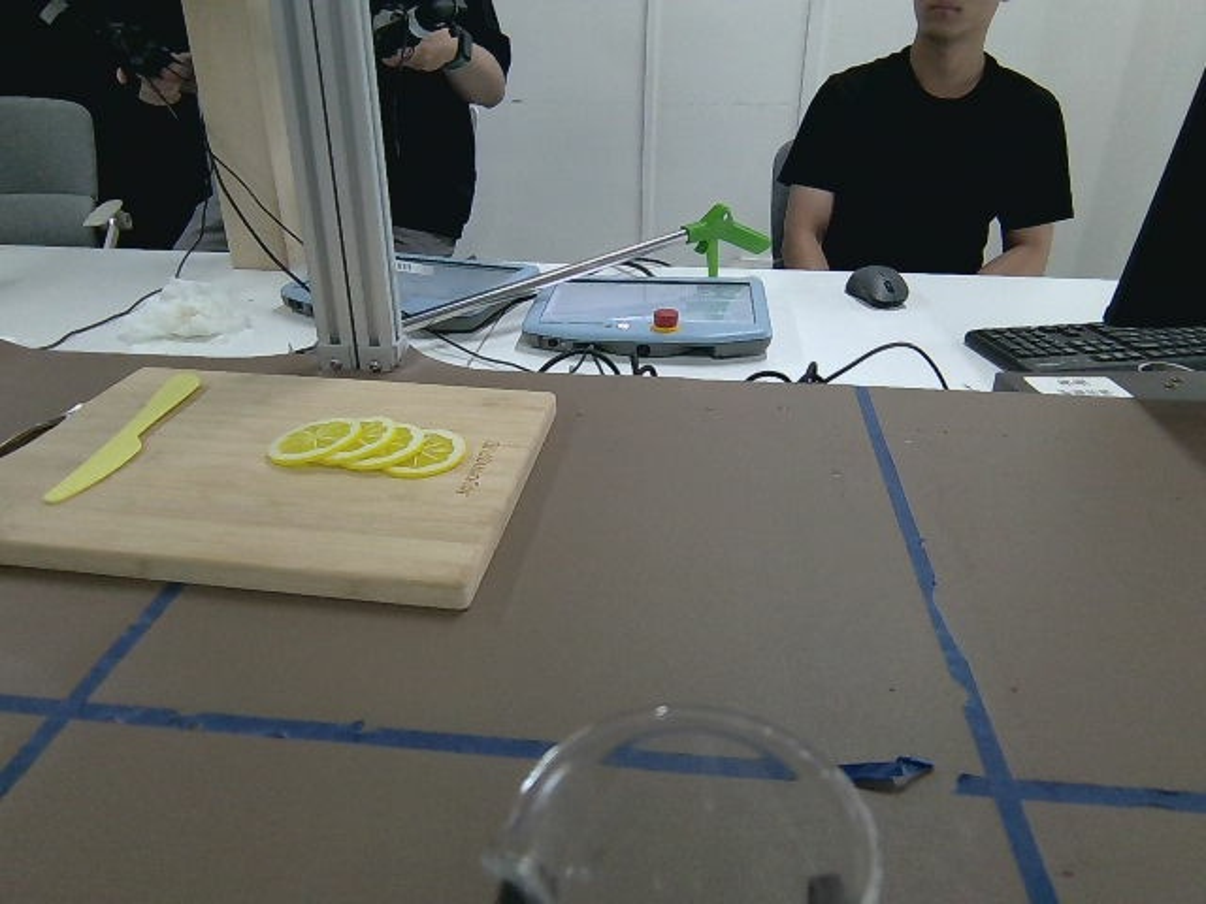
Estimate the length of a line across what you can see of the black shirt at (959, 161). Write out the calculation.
Actual size ≈ 50.4 cm
Edges: (786, 161), (1067, 161)
Size in pixels = 1067 - 786 = 281 px
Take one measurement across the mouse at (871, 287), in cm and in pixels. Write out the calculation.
Actual size ≈ 8.1 cm
Edges: (847, 287), (907, 287)
Size in pixels = 907 - 847 = 60 px
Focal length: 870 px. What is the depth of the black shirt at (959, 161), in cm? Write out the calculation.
Depth = focal length * actual size / size in pixels = 870 * 50.4 / 281 = 156.0 cm
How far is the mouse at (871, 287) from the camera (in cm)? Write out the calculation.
Depth = focal length * actual size / size in pixels = 870 * 8.1 / 60 = 117.5 cm
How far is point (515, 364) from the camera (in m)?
0.999
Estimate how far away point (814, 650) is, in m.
0.416
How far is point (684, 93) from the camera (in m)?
2.375
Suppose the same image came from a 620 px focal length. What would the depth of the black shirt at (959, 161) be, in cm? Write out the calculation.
Depth = focal length * actual size / size in pixels = 620 * 50.4 / 281 = 111.2 cm
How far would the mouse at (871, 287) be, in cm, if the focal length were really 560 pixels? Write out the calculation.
Depth = focal length * actual size / size in pixels = 560 * 8.1 / 60 = 75.6 cm
